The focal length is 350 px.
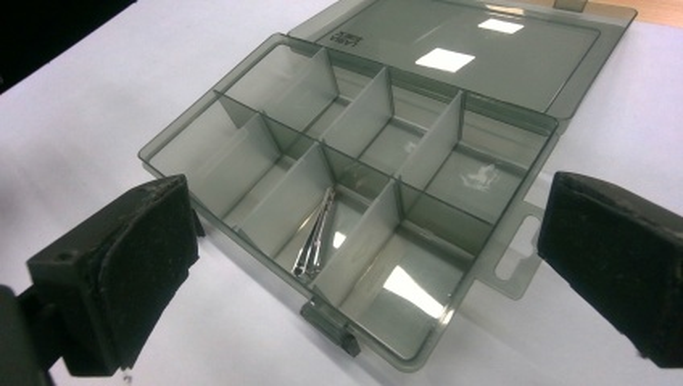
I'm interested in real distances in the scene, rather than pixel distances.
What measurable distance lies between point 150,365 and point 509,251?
18.6 centimetres

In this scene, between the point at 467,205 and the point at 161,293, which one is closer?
the point at 161,293

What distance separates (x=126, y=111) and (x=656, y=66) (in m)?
0.401

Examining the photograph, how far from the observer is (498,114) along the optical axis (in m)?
0.179

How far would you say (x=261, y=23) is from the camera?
13.60 inches

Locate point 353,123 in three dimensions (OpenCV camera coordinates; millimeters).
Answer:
(7, -40, 203)

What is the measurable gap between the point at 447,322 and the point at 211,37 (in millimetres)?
345

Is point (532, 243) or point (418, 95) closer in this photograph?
point (532, 243)

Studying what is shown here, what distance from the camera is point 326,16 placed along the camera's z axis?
0.326 metres

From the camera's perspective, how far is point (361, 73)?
22.6 cm

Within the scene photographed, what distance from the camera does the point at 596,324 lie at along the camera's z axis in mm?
150

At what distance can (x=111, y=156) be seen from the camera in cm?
28.4

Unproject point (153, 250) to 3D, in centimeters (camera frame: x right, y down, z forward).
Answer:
(-3.8, 1.2, 7.1)

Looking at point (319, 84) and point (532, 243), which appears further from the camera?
point (319, 84)

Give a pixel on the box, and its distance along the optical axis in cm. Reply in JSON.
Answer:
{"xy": [276, 97], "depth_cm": 21.6}

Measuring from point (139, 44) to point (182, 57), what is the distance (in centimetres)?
7.6

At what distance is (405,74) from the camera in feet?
0.660

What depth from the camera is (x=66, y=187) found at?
0.903 ft
